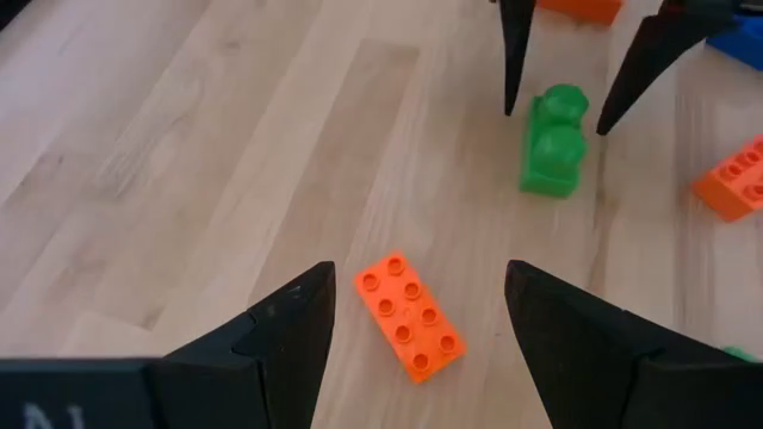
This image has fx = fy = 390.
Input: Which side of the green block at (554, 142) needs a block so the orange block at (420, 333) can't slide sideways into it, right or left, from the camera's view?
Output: left
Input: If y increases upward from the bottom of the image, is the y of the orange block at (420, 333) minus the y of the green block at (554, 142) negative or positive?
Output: negative
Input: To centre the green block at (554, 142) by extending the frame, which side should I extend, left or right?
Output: right
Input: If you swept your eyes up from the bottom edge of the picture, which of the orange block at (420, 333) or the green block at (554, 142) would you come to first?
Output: the orange block
